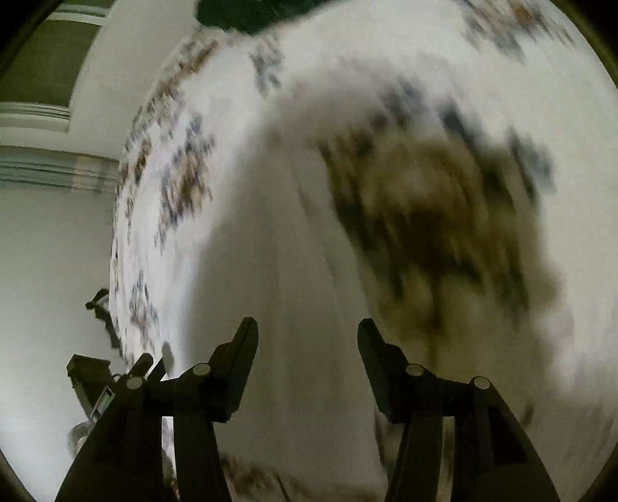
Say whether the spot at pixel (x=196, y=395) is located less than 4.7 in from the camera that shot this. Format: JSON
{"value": true}
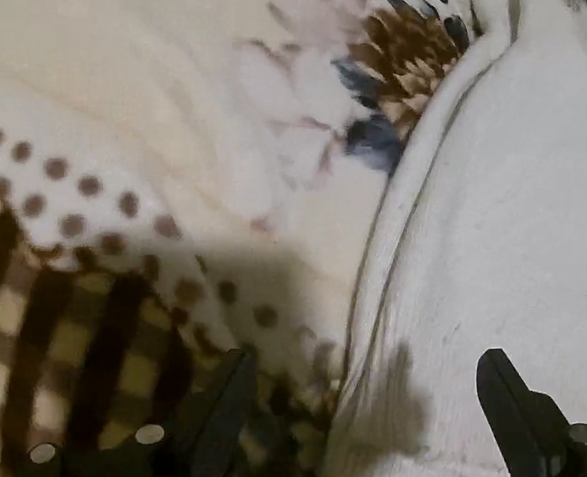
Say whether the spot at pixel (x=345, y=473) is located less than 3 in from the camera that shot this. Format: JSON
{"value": false}
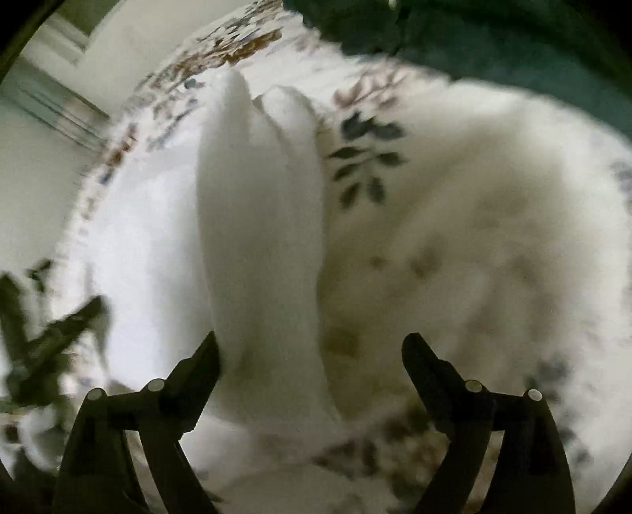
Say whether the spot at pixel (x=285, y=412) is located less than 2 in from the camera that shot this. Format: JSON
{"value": false}
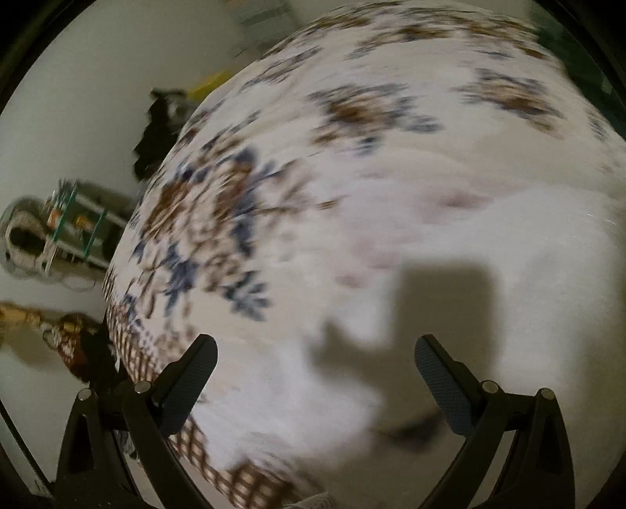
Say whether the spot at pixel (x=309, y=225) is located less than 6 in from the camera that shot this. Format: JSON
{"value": false}
